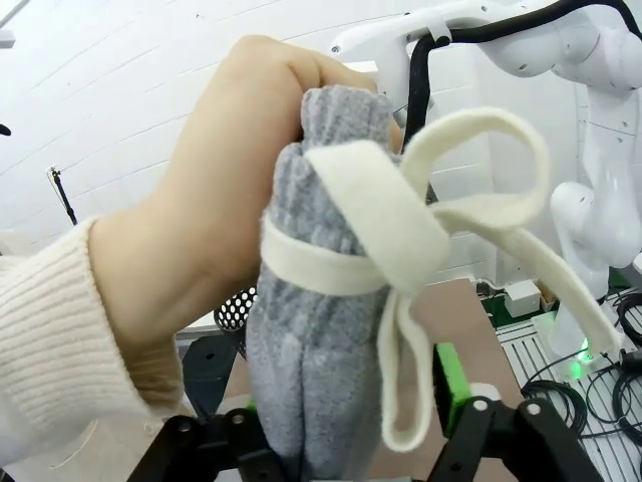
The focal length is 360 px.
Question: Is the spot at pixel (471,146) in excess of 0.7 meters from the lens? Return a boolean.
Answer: true

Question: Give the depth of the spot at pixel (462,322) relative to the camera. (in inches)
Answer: about 28.8 inches

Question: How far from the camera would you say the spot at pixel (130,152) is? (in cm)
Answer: about 166.1 centimeters

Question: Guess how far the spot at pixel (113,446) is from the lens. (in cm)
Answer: about 45.8 centimeters

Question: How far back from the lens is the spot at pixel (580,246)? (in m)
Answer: about 0.585 meters

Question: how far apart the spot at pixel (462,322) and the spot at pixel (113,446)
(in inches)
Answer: about 28.2 inches

